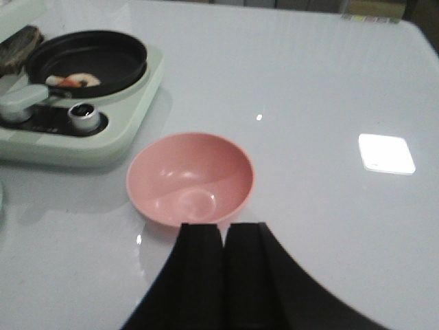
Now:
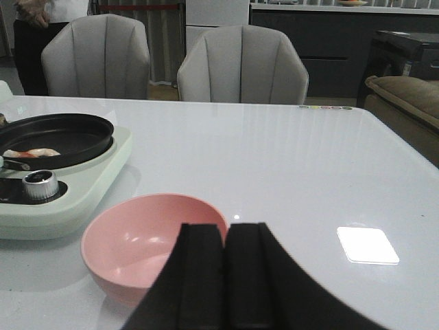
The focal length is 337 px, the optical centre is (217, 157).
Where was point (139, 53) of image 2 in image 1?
out of view
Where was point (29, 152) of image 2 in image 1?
[70, 79]
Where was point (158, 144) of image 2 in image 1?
[189, 62]
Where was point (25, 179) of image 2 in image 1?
[70, 111]
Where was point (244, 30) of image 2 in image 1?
out of view
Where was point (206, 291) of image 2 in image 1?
on the gripper
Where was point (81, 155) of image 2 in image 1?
[117, 84]
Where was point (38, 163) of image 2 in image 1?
[80, 91]
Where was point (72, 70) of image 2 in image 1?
out of view
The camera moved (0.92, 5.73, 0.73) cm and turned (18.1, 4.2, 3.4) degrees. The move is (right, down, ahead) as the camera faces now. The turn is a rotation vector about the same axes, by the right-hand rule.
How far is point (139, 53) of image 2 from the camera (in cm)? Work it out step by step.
In image 1: out of view, so can't triangulate
Depth by eye ~ 145.9 cm
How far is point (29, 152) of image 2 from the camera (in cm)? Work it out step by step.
In image 1: (70, 79)
Lens distortion: small
Corrected for the turn = (70, 79) rotated by (-18.1, -4.2, -3.4) degrees = (41, 196)
Parallax in y = 196 - 152 = 44 px
Pixels from centre = 196 - 157 = 39 px
Depth = (focal length * move down - pixels from centre * move ahead) / parallax = (337 * 5.73 - 39 * 0.73) / 44 = (1931.01 - 28.47) / 44 = 1902.54 / 44 = 43.2 cm
